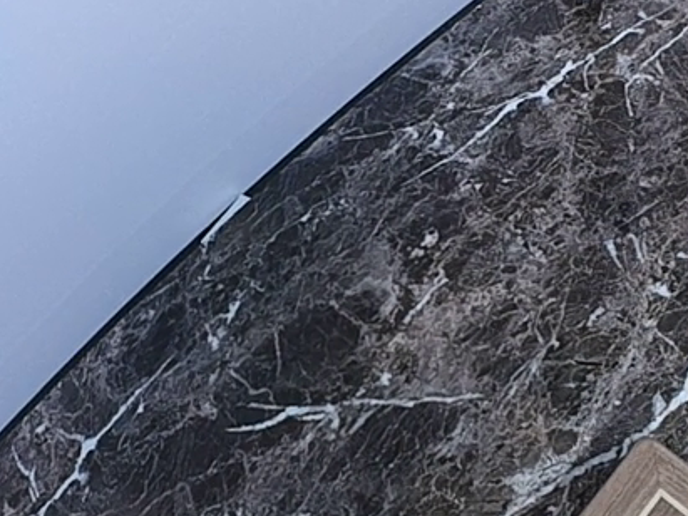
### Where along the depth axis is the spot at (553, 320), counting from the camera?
about 33.7 cm

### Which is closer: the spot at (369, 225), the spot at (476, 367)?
the spot at (476, 367)

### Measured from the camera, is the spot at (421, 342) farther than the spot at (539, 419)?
yes

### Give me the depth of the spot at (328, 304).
about 40.7 cm

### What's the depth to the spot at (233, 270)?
about 46.1 cm

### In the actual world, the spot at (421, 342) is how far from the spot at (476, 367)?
about 4.1 cm

